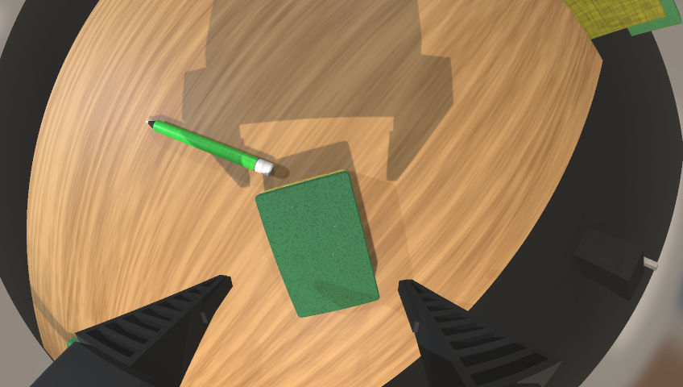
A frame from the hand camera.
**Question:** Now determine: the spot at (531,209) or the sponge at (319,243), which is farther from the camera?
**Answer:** The spot at (531,209)

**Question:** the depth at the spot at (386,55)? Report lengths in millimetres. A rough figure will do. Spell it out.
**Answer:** One hundred fifty-six millimetres

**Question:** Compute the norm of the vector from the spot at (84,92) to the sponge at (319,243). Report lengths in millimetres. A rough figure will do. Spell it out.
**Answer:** Two hundred ninety millimetres

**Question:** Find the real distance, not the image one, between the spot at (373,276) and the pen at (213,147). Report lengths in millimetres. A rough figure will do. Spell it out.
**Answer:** One hundred thirty-eight millimetres

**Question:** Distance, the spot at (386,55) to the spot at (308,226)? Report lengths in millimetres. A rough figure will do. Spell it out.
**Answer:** One hundred thirty-one millimetres

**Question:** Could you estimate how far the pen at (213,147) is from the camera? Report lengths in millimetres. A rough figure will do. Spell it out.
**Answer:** One hundred fifty-one millimetres

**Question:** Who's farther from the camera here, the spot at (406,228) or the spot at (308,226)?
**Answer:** The spot at (406,228)

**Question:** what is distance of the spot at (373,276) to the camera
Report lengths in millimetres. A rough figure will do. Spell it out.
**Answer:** One hundred fifty-five millimetres

